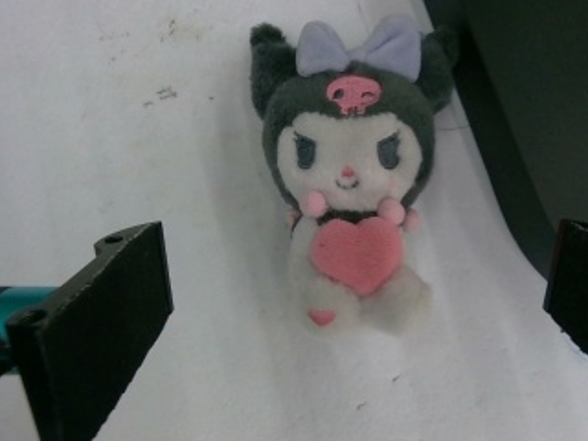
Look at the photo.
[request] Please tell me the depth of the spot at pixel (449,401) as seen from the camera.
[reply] 17.2 centimeters
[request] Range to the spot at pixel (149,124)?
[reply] 18.6 centimeters
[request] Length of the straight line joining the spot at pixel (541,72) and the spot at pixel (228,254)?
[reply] 17.0 centimeters
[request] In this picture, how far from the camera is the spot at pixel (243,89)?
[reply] 18.7 centimeters
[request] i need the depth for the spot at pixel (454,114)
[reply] 18.4 centimeters
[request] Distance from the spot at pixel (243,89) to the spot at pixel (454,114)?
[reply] 10.0 centimeters
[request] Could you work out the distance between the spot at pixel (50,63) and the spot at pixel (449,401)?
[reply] 23.7 centimeters
